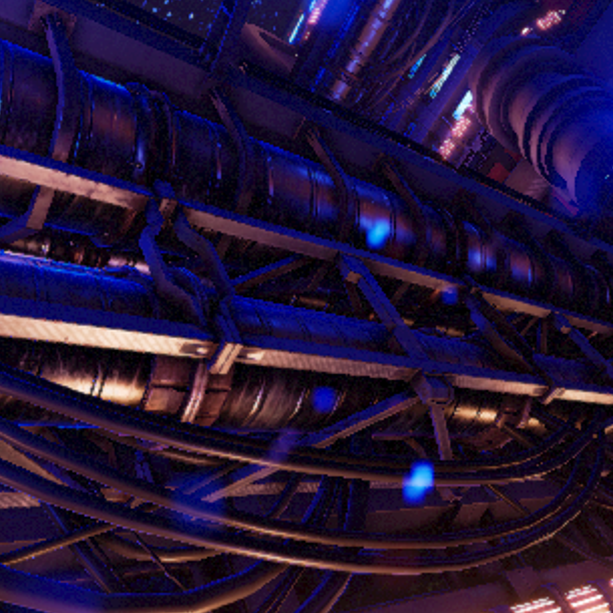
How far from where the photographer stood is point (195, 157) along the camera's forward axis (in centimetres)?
761

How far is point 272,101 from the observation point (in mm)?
9124

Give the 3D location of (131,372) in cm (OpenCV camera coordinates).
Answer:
(-142, 57, 563)

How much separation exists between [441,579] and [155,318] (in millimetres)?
8561

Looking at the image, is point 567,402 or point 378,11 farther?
point 378,11

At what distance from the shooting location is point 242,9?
8.43 m

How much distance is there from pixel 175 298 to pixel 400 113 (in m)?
40.3

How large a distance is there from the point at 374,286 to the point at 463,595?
608cm

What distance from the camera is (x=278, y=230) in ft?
25.7

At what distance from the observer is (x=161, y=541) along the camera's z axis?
354 inches

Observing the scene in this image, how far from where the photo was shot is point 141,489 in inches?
192

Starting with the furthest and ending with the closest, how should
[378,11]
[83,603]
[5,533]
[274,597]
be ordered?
[378,11]
[5,533]
[274,597]
[83,603]

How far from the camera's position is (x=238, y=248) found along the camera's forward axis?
830 centimetres

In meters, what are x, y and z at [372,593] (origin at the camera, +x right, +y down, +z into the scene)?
(1.16, 4.87, 10.58)

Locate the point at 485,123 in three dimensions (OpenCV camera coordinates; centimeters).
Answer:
(628, -631, 2194)

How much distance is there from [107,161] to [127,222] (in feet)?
2.20

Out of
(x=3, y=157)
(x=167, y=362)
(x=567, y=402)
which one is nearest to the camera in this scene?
(x=167, y=362)

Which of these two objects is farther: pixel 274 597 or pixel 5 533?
pixel 5 533

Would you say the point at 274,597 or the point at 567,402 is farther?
the point at 567,402

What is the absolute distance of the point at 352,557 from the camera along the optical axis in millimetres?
5038

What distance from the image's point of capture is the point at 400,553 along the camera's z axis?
11.7 meters

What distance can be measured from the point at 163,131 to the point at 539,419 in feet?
20.6

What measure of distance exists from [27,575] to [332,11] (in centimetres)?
4252
